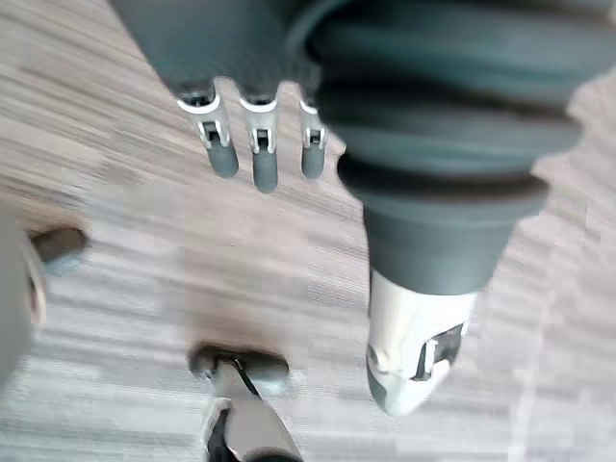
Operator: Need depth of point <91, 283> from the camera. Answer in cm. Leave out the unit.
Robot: 48.7
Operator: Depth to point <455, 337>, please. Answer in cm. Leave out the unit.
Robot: 9.1
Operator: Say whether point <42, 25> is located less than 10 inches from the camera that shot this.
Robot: nope
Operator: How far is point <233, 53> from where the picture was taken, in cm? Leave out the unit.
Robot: 6.0
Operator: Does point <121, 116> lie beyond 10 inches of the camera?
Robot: yep
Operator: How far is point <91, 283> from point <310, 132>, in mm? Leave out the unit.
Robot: 521
